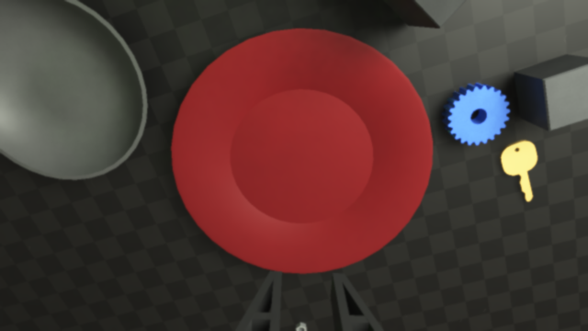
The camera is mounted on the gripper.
- Current distance from fingertips to the cube near <554, 92>?
[A] 368 mm
[B] 138 mm
[C] 85 mm
[D] 225 mm
- D
- Does the bowl near <66, 90> sit on the left-hand side of the gripper in this picture?
[A] Yes
[B] No
- A
- gripper has to go left to reach the gear?
[A] No
[B] Yes
- A
- State the lateral offset of the key with respect to the gripper tips.
[A] left: 183 mm
[B] right: 183 mm
- B
- what sideways move puts the gripper in line with point <273, 20>?
- left: 19 mm
